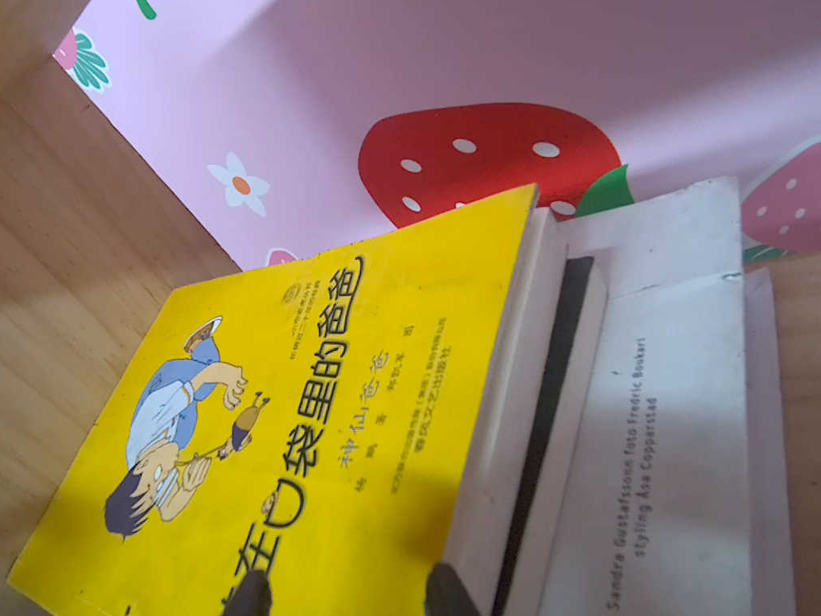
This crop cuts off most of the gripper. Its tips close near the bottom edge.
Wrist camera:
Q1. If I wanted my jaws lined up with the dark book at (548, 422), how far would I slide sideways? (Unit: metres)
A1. 0.050 m right, roughly.

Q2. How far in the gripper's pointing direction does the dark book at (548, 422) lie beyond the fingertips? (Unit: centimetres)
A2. 4.2 cm in the pointing direction.

